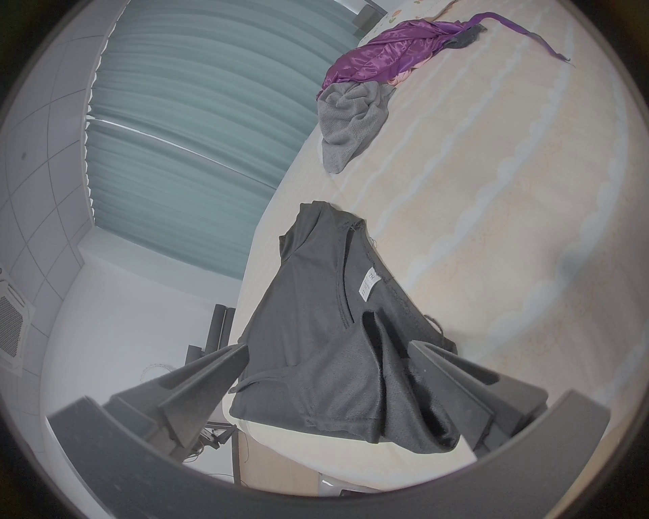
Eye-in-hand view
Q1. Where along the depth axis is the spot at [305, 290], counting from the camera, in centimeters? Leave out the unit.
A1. 29

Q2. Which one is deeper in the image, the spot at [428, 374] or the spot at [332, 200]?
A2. spot at [332, 200]

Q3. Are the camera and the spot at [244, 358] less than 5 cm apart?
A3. no

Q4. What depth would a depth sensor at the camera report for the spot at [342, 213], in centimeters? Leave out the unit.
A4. 27

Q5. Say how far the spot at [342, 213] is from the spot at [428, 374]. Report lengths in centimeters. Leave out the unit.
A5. 24

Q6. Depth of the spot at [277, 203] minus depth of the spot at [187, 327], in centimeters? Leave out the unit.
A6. -88

